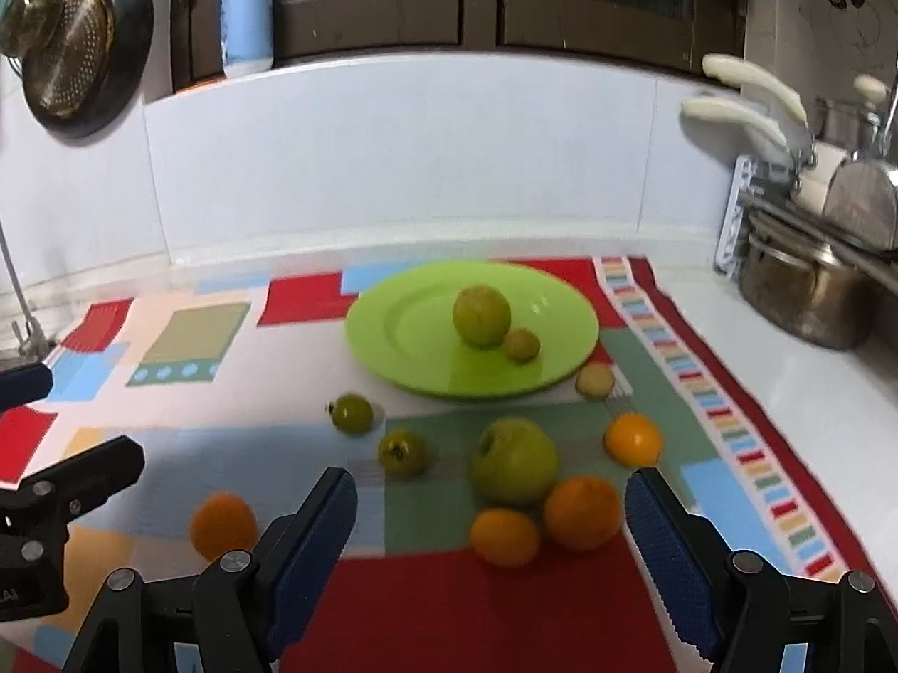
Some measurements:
depth to the green apple seen at (482, 316): 14 inches.
range to the lime plate: 15 inches.
the green apple seen at (482, 316) width estimate: 2 inches.
